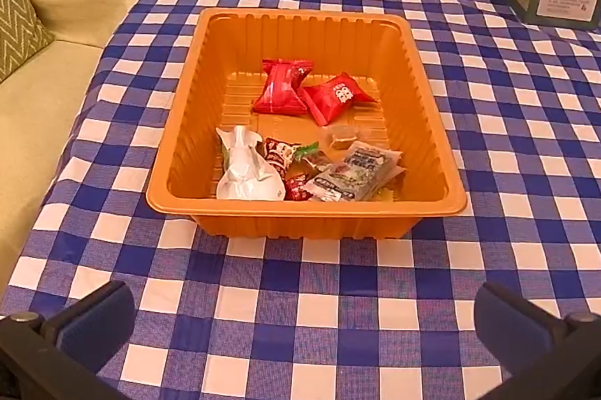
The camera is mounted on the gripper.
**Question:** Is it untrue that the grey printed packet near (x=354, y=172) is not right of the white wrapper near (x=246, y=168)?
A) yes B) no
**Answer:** A)

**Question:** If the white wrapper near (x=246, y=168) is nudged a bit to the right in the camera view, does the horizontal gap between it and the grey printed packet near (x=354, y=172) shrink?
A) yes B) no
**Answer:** A)

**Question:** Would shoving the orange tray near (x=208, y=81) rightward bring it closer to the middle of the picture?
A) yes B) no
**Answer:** A)

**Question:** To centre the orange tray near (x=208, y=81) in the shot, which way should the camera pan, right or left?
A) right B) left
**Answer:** B)

